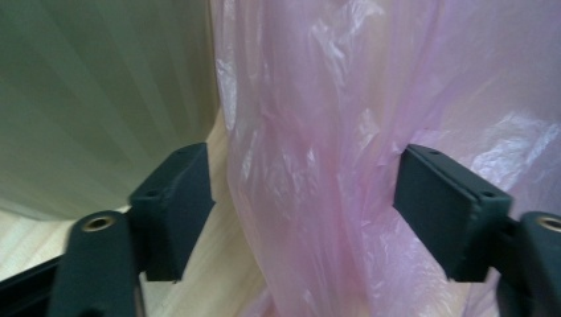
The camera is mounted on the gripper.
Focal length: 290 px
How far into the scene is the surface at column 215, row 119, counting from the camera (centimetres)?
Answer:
18.4
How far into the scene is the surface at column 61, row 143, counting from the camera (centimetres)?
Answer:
11.2
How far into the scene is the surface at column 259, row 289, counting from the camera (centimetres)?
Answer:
13.1
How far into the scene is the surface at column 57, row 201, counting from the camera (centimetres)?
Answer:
14.1
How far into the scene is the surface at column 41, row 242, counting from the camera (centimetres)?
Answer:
14.9
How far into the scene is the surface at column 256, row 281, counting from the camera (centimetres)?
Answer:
13.5
